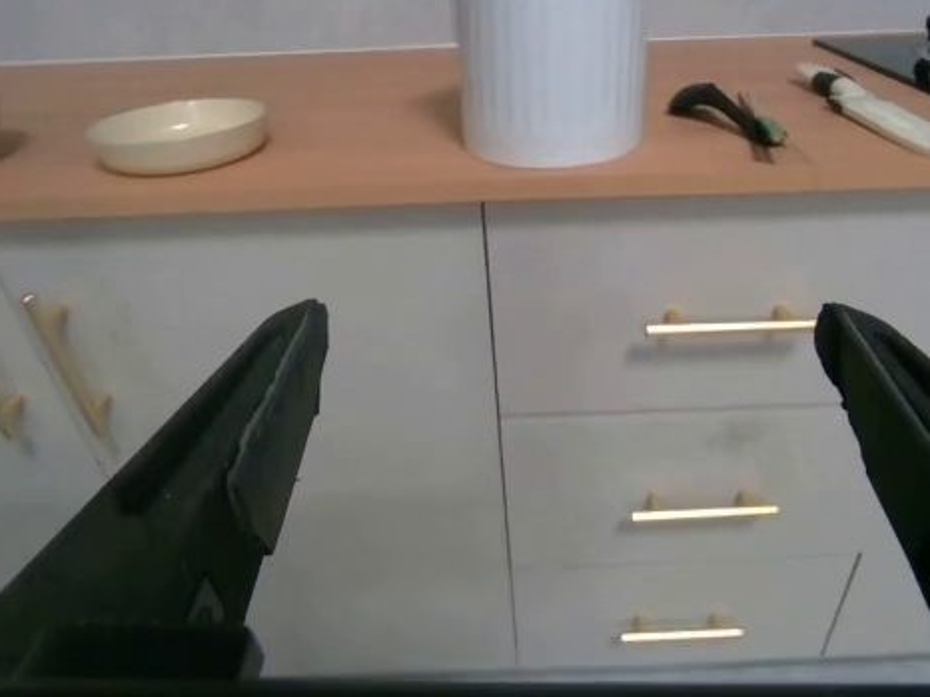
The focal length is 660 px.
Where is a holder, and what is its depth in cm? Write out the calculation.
Pixel: (551, 68)
Opposite edges: (464, 73), (645, 73)
Size in pixels = 645 - 464 = 181 px
Real size ≈ 13.1 cm
Depth = focal length * real size / size in pixels = 660 * 13.1 / 181 = 47.8 cm
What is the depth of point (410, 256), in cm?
50.8
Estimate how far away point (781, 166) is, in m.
0.474
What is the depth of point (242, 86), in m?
0.765
